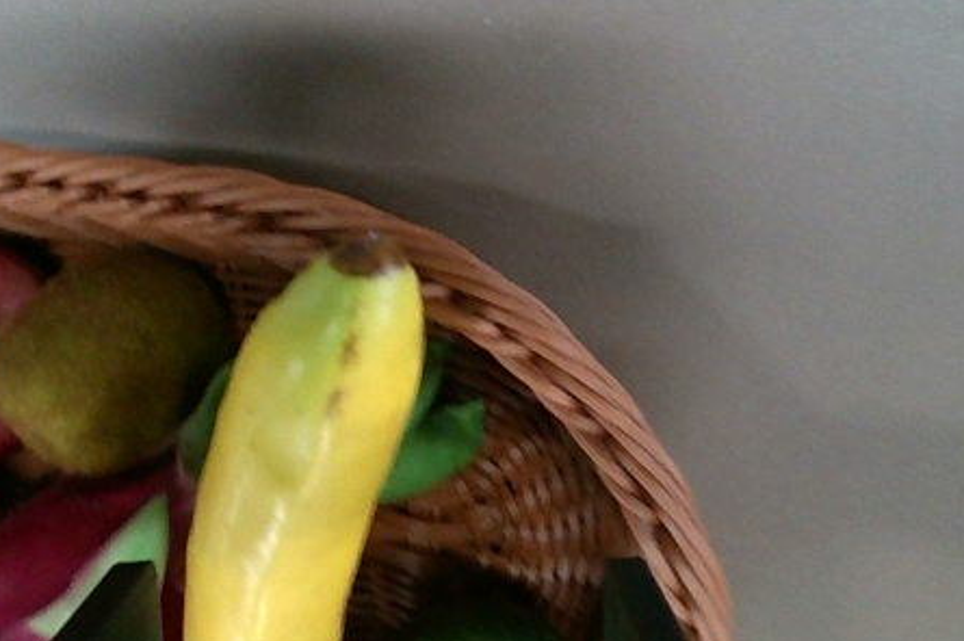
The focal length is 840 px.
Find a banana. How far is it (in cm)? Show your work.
Location: (297, 522)
Edges: (195, 500), (371, 525)
Size in the image = sqrt((371 - 195)**2 + (525 - 500)**2) = 178 px
Actual size ~ 4.0 cm
Depth = focal length * actual size / size in the image = 840 * 4.0 / 178 = 18.9 cm
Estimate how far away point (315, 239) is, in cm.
19.9
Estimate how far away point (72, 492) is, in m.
0.254
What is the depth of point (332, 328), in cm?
16.5
